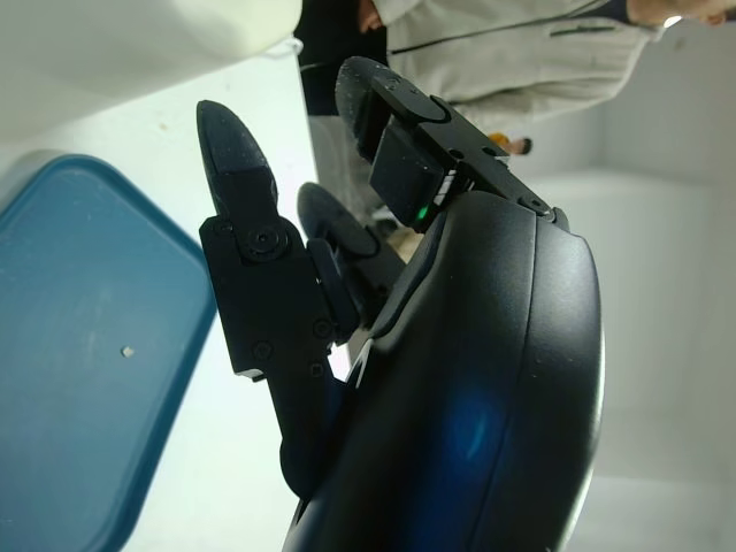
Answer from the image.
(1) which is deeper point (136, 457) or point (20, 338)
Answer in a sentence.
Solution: Comparing point (20, 338) and point (136, 457), the more distant object is point (136, 457).
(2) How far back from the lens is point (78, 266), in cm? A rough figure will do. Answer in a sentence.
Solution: In camera coordinates, point (78, 266) has a depth of 22 cm.
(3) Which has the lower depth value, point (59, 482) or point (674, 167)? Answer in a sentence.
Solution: Point (59, 482) and point (674, 167) differ in depth, and the closer of them is point (59, 482).
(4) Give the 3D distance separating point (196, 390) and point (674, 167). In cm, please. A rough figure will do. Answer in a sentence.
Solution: The distance of point (196, 390) from point (674, 167) is about 377 cm.
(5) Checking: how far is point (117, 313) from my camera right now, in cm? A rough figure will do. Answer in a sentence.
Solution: The z-distance from the camera to point (117, 313) is 25 cm.
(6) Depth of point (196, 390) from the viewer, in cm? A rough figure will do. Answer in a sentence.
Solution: Point (196, 390) is at a depth of 32 cm.
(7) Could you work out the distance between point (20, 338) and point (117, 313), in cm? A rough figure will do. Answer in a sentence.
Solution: The distance of point (20, 338) from point (117, 313) is about 6 cm.
